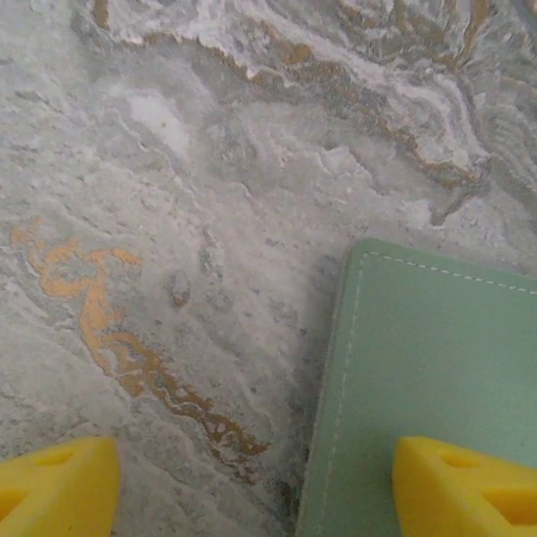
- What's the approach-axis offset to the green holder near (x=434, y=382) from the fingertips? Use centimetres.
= 1.2
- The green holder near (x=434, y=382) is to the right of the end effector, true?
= Yes.
